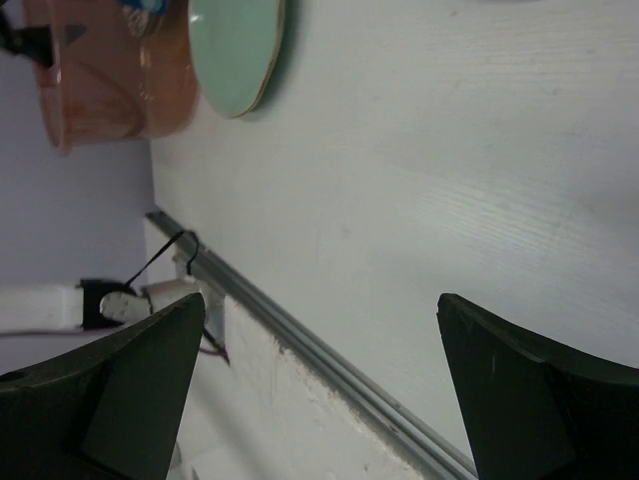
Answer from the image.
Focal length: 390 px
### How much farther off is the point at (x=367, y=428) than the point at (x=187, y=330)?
19.3 centimeters

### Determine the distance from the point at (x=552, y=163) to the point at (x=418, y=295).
11.6 centimeters

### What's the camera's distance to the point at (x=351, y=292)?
32.1 centimeters

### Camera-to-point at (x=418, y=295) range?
26.4 centimeters

